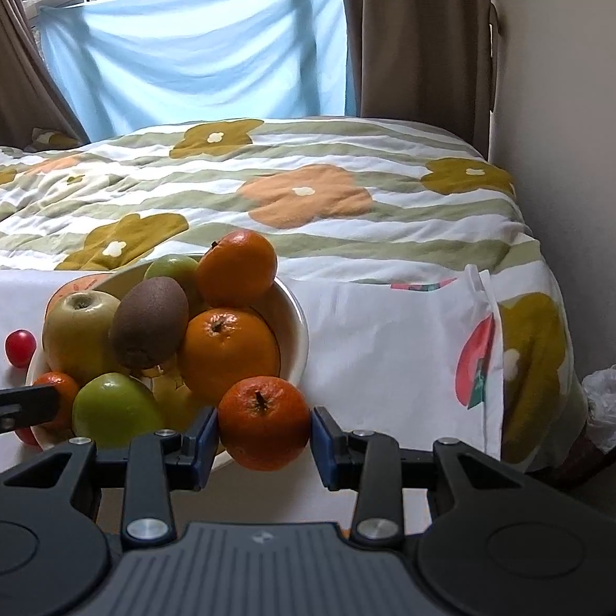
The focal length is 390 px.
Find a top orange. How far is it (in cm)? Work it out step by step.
Position in the image: (236, 271)
Endpoints: (200, 293), (273, 248)
Span in pixels = √((273 - 200)² + (293 - 248)²) = 86 px
Real span ≈ 5.6 cm
Depth = focal length × real span / span in pixels = 390 × 5.6 / 86 = 25.4 cm
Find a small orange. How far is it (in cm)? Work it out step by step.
Position in the image: (228, 347)
Endpoints: (180, 373), (269, 328)
Span in pixels = √((269 - 180)² + (373 - 328)²) = 100 px
Real span ≈ 5.9 cm
Depth = focal length × real span / span in pixels = 390 × 5.9 / 100 = 23.0 cm
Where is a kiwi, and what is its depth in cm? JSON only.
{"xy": [149, 325], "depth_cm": 21.8}
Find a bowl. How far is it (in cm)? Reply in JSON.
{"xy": [280, 309], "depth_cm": 26.3}
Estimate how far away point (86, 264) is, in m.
0.748
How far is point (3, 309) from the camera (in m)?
0.365
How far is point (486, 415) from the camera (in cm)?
17.9
